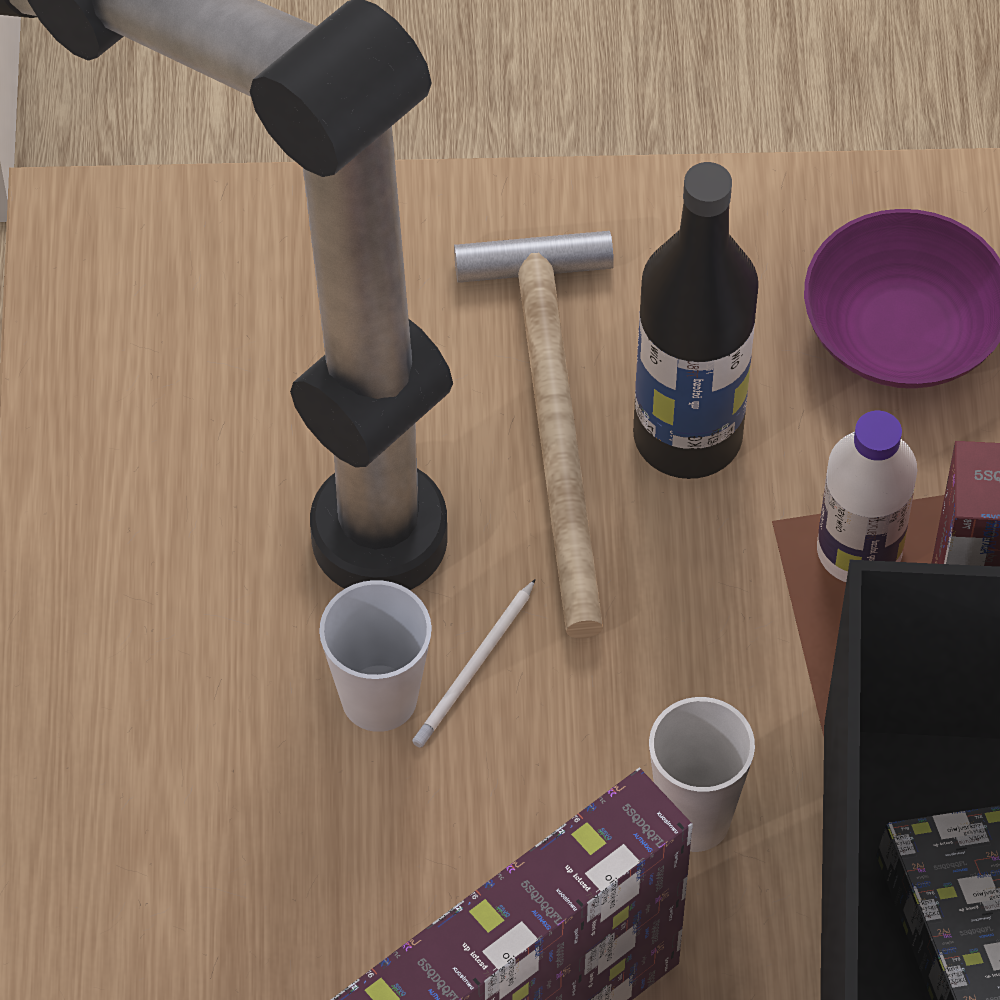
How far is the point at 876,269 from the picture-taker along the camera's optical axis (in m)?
2.794

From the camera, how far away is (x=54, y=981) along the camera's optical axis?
8.305 ft

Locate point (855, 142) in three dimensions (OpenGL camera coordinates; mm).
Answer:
(343, 345, -3826)

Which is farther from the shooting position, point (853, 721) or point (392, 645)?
point (392, 645)

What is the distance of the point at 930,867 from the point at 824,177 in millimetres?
577

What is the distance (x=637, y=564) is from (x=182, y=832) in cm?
36.0

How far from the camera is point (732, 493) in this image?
2.713m

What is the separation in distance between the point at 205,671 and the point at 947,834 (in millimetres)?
505

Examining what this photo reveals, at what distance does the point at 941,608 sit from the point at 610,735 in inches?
10.56

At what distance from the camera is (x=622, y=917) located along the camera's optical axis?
2393mm

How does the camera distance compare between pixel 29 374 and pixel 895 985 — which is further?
pixel 29 374

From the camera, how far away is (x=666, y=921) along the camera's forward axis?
2.457m

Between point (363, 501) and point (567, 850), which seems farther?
point (363, 501)

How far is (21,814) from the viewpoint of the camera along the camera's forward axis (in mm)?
2590

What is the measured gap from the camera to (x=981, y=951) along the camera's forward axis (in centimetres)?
246.5

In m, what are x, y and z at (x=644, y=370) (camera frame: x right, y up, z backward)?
(0.096, 0.086, -2.636)

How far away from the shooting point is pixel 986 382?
108.56 inches
